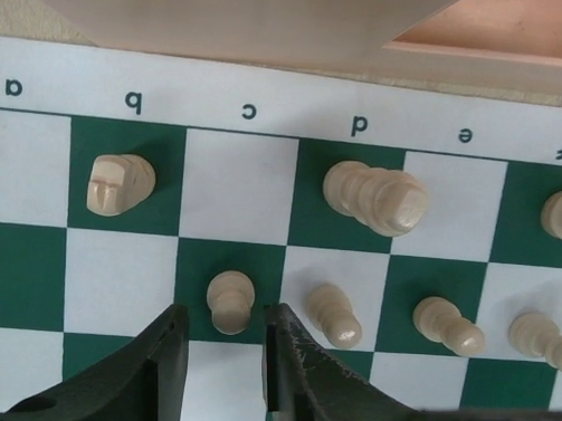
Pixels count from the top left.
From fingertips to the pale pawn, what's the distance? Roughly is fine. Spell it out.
Five millimetres
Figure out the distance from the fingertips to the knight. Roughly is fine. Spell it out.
Fifty-four millimetres
